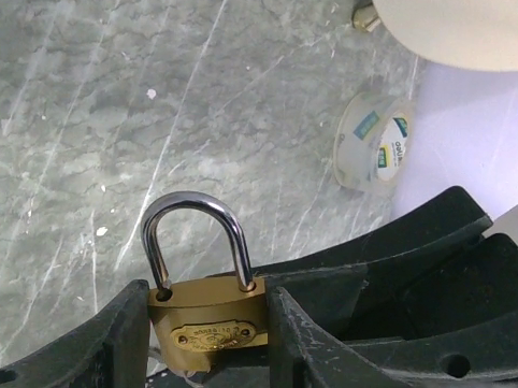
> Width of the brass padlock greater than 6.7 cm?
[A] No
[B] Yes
[A] No
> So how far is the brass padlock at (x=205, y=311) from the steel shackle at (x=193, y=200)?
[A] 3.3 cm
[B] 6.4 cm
[A] 3.3 cm
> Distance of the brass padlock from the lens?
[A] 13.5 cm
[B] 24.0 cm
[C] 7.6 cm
[A] 13.5 cm
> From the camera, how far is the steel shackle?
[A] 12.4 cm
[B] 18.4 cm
[A] 12.4 cm
